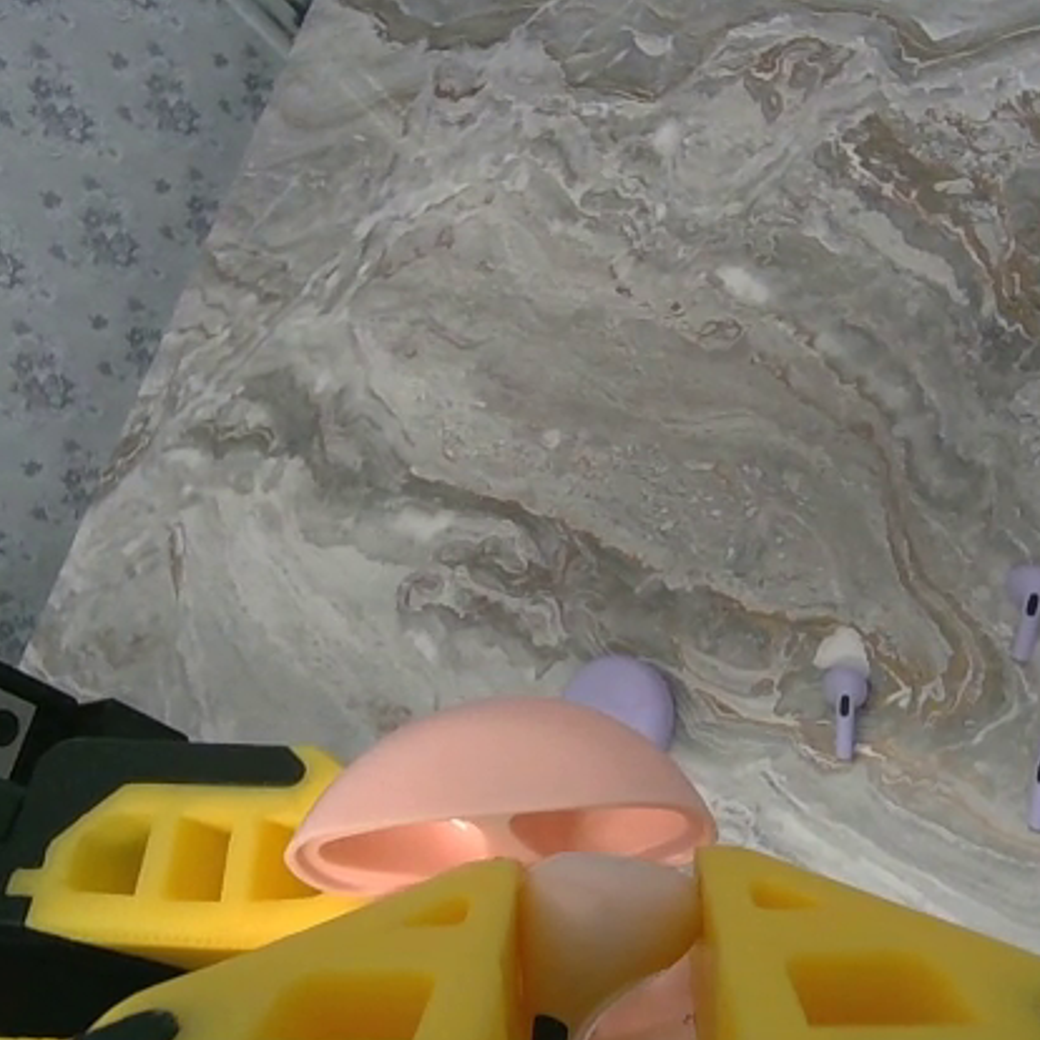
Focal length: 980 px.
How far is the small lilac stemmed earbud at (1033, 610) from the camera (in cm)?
33.4
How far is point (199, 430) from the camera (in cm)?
62.0
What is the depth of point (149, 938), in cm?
12.3
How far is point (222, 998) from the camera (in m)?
0.066
